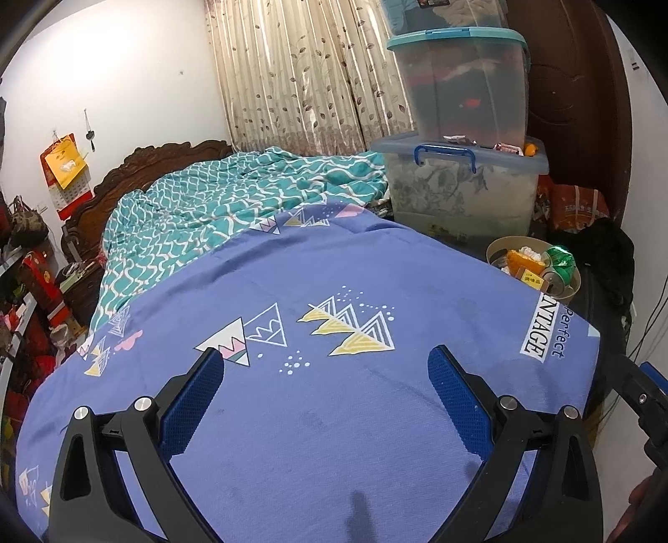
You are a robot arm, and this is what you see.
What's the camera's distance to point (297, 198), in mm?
Roughly 856 millimetres.
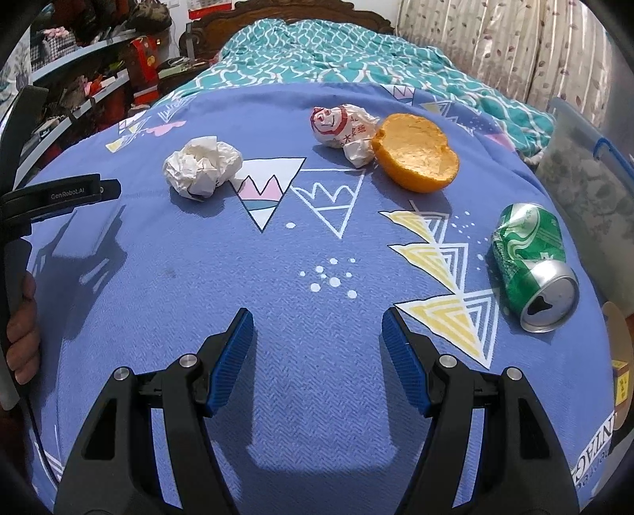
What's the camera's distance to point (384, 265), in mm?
Roughly 161 millimetres.
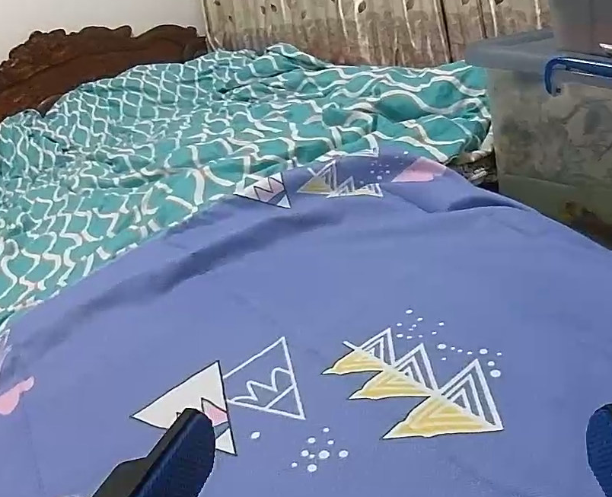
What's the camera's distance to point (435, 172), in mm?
Roughly 615 millimetres.
